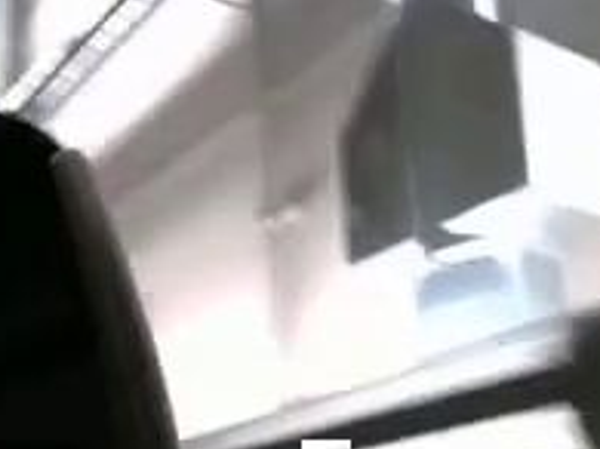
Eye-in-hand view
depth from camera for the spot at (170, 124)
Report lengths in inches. 147.4 in
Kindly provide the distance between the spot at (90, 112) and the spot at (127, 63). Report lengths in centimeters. 28.7 cm
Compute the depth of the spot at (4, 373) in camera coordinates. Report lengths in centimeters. 14.5 cm
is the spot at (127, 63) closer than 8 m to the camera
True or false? true
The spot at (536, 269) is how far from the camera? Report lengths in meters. 2.262 m
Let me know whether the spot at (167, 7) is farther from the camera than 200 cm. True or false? true
